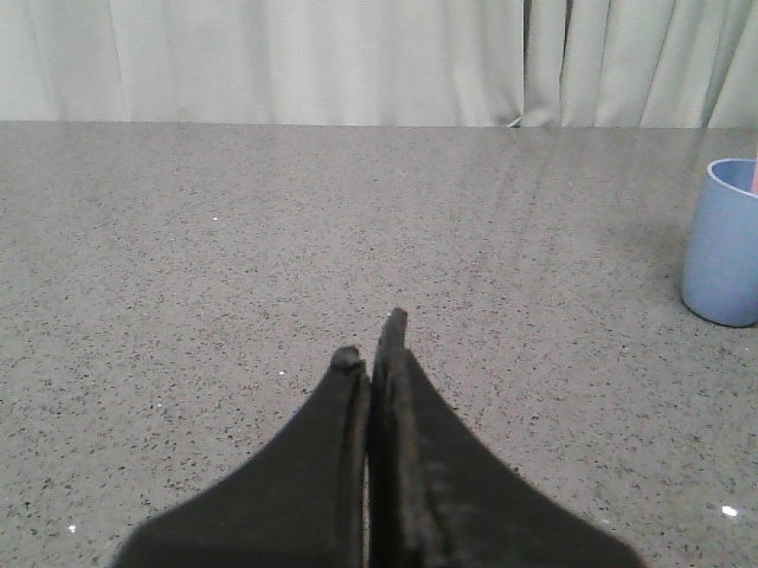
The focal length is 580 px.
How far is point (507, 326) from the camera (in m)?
0.416
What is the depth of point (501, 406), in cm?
34.7
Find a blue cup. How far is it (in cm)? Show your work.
Pixel: (723, 243)
Edge pixels: (720, 160), (720, 323)
Span in the image = 323 - 160 = 163 px
Actual span: about 11.7 cm
Depth = focal length * actual span / span in the image = 580 * 11.7 / 163 = 41.6 cm
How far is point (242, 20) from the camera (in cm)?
71.2
